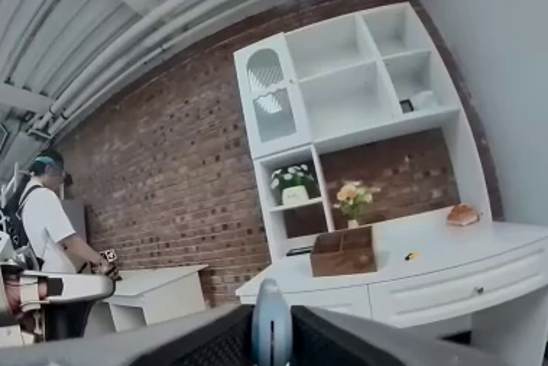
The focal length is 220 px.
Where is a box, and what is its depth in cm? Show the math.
Pixel: (343, 250)
Endpoints: (310, 256), (373, 248)
Apparent size = √((373 - 310)² + (256 - 248)²) = 64 px
Actual size ≈ 18.8 cm
Distance from the camera = focal length · actual size / apparent size = 220 · 18.8 / 64 = 64.6 cm
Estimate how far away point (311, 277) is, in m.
0.676
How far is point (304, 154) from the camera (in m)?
1.029
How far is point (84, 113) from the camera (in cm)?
206.7
